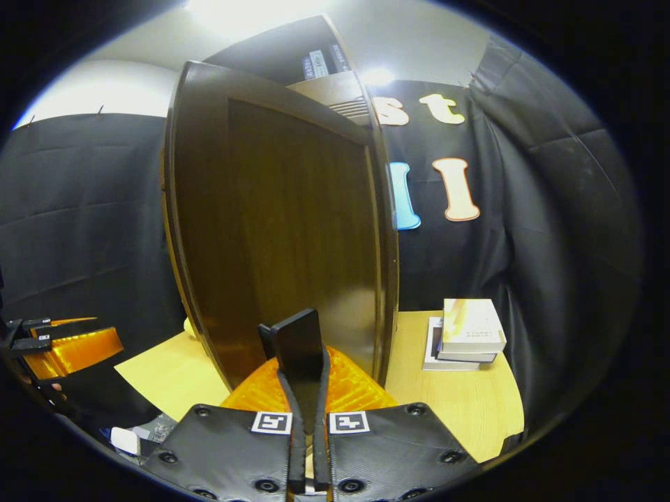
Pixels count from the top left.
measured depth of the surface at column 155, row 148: 250mm.
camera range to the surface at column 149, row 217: 283mm.
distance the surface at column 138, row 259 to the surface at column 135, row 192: 137mm.
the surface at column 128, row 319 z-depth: 252mm.
